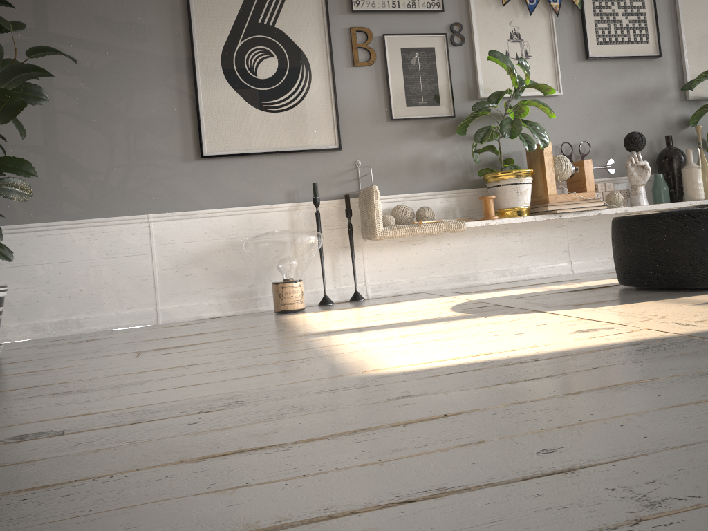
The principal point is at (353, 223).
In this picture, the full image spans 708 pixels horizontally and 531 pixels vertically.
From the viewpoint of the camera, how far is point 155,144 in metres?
3.38

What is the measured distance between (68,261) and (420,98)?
2.21 metres

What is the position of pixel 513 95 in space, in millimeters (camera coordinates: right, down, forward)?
(923, -741, 3543)

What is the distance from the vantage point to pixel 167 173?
11.1 ft

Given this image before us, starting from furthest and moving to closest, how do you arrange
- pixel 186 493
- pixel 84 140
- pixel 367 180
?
pixel 367 180 > pixel 84 140 > pixel 186 493

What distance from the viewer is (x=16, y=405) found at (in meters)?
1.59

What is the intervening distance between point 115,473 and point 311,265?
2.57 metres

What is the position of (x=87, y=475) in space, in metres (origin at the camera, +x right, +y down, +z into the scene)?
(-0.43, 0.41, 0.99)

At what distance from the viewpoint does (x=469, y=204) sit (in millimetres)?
3809

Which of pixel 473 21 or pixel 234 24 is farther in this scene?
pixel 473 21

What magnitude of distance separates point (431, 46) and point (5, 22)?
230 centimetres

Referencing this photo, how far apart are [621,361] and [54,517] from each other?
3.88ft

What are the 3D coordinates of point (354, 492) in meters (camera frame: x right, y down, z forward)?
(0.00, 0.36, 0.82)

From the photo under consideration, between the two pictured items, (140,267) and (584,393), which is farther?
(140,267)

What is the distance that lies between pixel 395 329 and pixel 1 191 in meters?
1.84

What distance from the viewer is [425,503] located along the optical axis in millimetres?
769

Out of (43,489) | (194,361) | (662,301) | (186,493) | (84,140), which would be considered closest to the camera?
(186,493)

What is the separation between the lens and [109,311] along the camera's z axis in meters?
3.28

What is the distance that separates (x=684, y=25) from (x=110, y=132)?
3.83 m

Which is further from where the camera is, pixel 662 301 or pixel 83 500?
pixel 662 301

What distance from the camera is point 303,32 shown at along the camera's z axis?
141 inches

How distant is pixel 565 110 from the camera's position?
401cm

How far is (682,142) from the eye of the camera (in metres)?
4.21
